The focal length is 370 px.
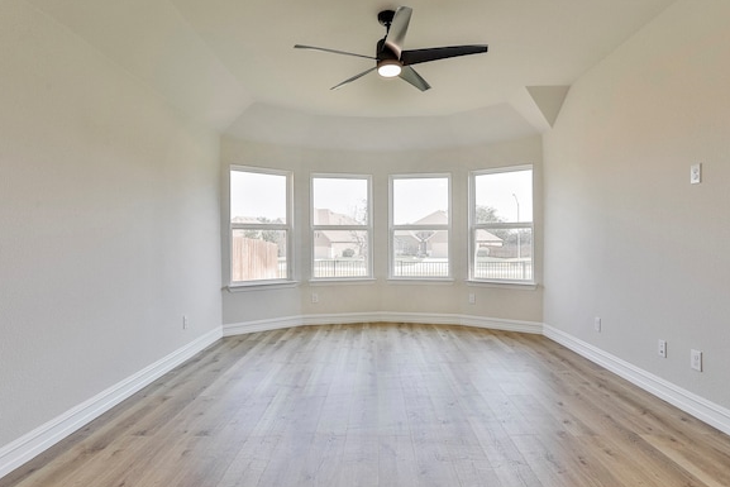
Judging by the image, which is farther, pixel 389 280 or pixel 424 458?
pixel 389 280

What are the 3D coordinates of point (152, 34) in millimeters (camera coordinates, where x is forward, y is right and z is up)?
(2721, -1515, 1493)

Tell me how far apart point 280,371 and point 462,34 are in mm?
3192

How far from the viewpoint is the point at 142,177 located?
311cm

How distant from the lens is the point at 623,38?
9.43 ft

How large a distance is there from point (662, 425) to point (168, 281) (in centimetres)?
390

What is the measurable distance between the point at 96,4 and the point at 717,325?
426 cm

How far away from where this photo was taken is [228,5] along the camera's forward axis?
2.55 meters

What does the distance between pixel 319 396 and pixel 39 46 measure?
2.77 metres

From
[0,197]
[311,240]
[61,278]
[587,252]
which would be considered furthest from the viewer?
[311,240]

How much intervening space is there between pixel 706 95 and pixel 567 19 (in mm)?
1039

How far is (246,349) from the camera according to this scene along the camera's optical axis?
403 cm

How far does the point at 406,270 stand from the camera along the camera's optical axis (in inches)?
208

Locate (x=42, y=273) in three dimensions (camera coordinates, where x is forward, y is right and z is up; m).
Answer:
(2.17, -1.82, -0.17)

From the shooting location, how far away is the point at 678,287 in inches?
99.1

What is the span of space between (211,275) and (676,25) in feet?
15.2

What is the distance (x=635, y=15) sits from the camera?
8.46 feet

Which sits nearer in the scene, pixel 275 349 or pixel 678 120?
pixel 678 120

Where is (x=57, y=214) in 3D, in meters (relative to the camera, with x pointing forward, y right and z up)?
(2.28, -1.83, 0.17)

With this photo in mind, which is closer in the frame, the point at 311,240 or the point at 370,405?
the point at 370,405

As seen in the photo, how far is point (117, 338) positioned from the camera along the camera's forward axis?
2771mm

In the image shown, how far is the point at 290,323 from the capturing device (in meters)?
5.02

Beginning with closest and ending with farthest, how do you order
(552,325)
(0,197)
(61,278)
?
(0,197) → (61,278) → (552,325)
